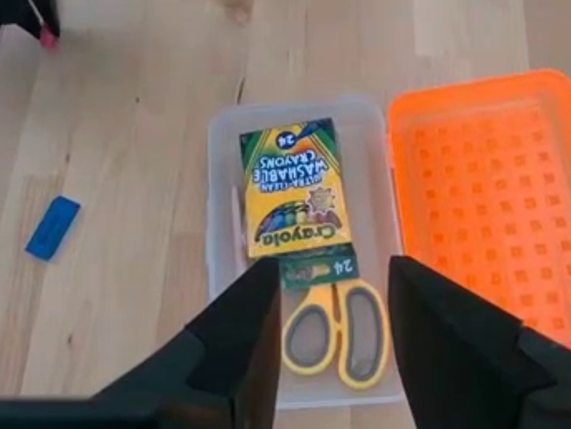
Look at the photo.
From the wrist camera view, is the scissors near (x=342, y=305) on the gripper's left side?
no
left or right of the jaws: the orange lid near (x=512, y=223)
right
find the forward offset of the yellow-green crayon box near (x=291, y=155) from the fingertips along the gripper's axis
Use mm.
275 millimeters
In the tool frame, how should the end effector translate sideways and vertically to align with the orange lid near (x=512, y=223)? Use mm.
154 millimeters right; 105 millimeters down
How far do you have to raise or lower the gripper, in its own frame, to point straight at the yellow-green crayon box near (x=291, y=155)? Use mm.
59 millimeters down
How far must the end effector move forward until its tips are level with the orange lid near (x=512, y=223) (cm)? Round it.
26 centimeters
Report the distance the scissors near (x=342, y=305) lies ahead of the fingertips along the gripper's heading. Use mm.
226 millimeters
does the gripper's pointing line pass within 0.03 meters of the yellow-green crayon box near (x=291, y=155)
no
